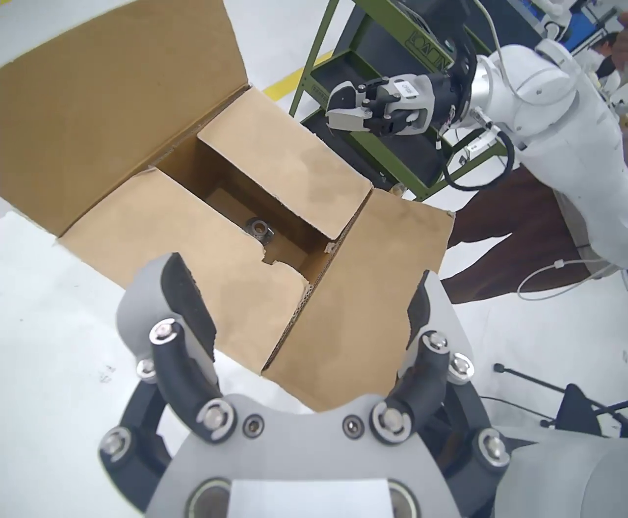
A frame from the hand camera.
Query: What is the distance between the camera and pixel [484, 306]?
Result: About 148.4 centimetres
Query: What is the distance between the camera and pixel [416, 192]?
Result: About 91.6 centimetres
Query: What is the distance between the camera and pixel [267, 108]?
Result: About 32.9 centimetres
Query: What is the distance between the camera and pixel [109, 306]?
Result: About 33.1 centimetres
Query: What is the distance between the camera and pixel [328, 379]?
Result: About 22.4 centimetres
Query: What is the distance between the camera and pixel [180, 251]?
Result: About 23.8 centimetres
